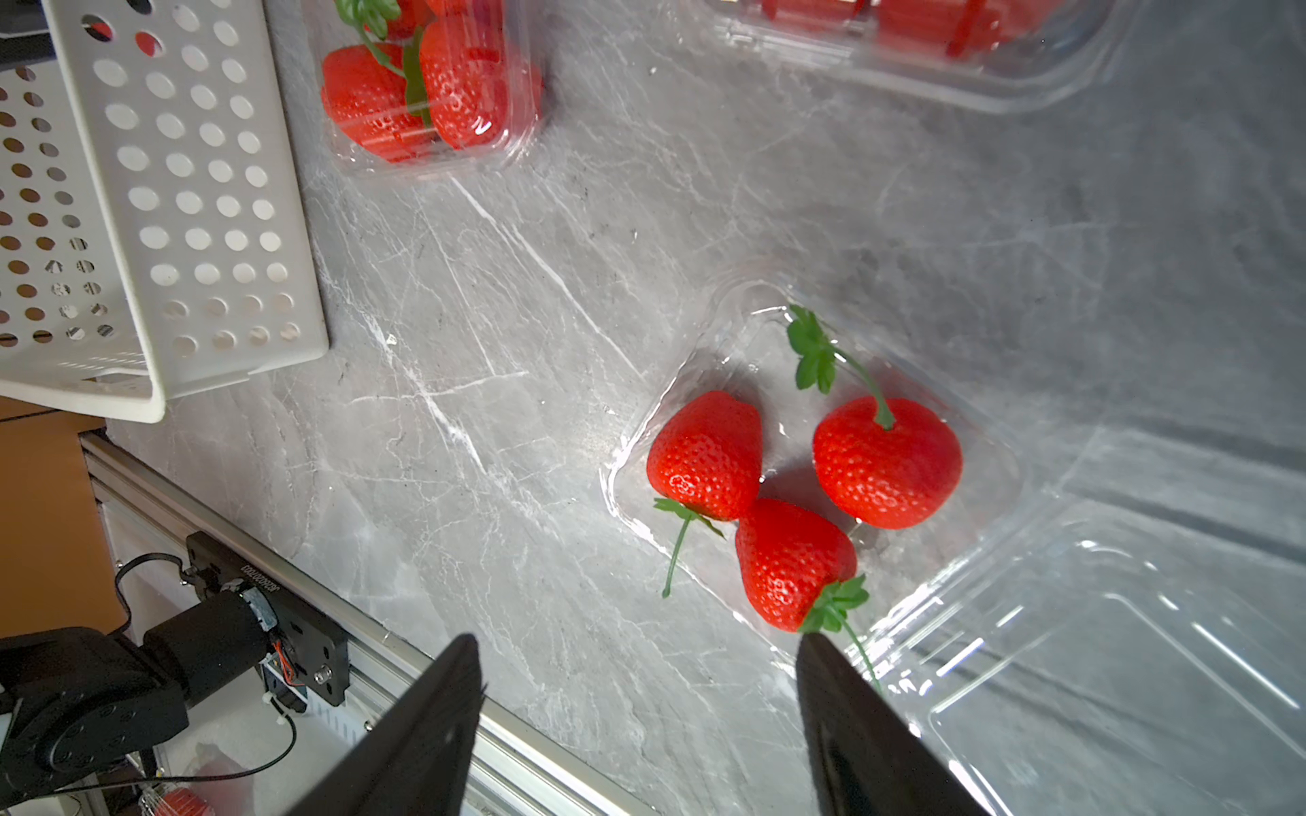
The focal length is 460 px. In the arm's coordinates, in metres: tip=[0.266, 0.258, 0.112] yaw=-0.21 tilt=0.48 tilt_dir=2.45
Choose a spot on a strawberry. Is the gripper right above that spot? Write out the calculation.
Strawberry: pixel (705, 454)
Where the gripper would land: (729, 509)
Error right in the image ≈ -0.009 m
Error up in the image ≈ 0.017 m
Image right, in the arm's axes = (cos(yaw), sin(yaw)) = (cos(-0.21), sin(-0.21)) = (0.978, -0.208)
Image up, in the arm's axes = (-sin(yaw), cos(yaw)) = (0.208, 0.978)
Move = error right × image right + error up × image up = -0.009 × (0.978, -0.208) + 0.017 × (0.208, 0.978) = (-0.005, 0.018) m
Target = tip + move = (0.266, 0.258) + (-0.005, 0.018) = (0.261, 0.276) m
Distance to move = √((-0.005)² + 0.018²) = 0.019 m
Lined up (within 0.02 m)? 0.019 < 0.02, so yes
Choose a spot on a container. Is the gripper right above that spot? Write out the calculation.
Container: pixel (432, 92)
Where the gripper would land: (729, 509)
Error right in the image ≈ -0.106 m
Error up in the image ≈ 0.129 m
Image right, in the arm's axes = (cos(yaw), sin(yaw)) = (cos(-0.21), sin(-0.21)) = (0.978, -0.208)
Image up, in the arm's axes = (-sin(yaw), cos(yaw)) = (0.208, 0.978)
Move = error right × image right + error up × image up = -0.106 × (0.978, -0.208) + 0.129 × (0.208, 0.978) = (-0.077, 0.148) m
Target = tip + move = (0.266, 0.258) + (-0.077, 0.148) = (0.189, 0.406) m
Distance to move = √((-0.077)² + 0.148²) = 0.167 m
Lined up (within 0.02 m)? 0.167 ≥ 0.02, so no
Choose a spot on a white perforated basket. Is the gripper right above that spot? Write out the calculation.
White perforated basket: pixel (160, 284)
Where the gripper would land: (729, 509)
Error right in the image ≈ -0.243 m
Error up in the image ≈ 0.068 m
Image right, in the arm's axes = (cos(yaw), sin(yaw)) = (cos(-0.21), sin(-0.21)) = (0.978, -0.208)
Image up, in the arm's axes = (-sin(yaw), cos(yaw)) = (0.208, 0.978)
Move = error right × image right + error up × image up = -0.243 × (0.978, -0.208) + 0.068 × (0.208, 0.978) = (-0.224, 0.117) m
Target = tip + move = (0.266, 0.258) + (-0.224, 0.117) = (0.042, 0.375) m
Distance to move = √((-0.224)² + 0.117²) = 0.253 m
Lined up (within 0.02 m)? 0.253 ≥ 0.02, so no
